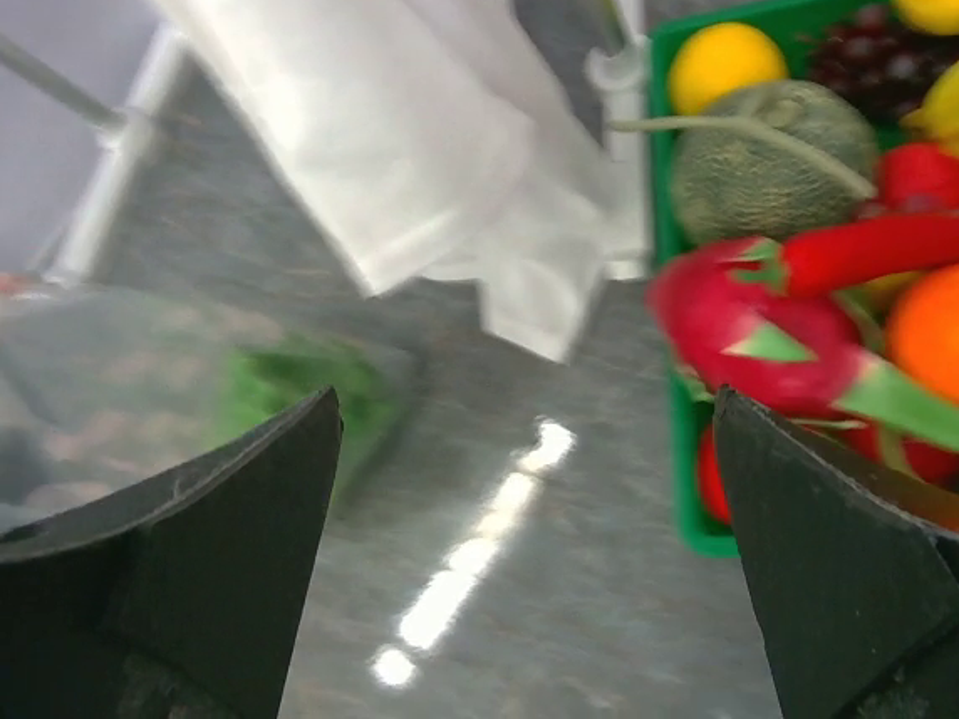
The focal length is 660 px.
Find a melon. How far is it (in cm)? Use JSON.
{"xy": [783, 170], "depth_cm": 36.0}
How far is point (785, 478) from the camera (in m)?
0.11
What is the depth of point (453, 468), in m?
0.49
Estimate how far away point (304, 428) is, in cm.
12.7
